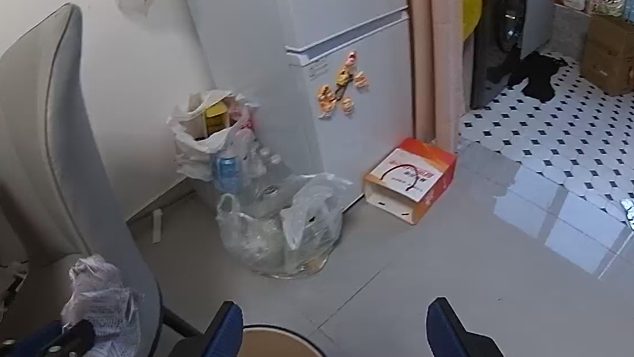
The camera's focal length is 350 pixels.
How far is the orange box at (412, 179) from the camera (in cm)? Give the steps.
Actual size ≈ 22.0 cm
Opposite edges: (386, 157), (436, 199)
Size in pixels = √((436 - 386)² + (199 - 157)²) = 65 px
Distance = focal length × actual size / size in pixels = 350 × 22.0 / 65 = 118.5 cm
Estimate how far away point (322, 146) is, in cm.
93.0
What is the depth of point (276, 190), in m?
1.073
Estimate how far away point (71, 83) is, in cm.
31.5
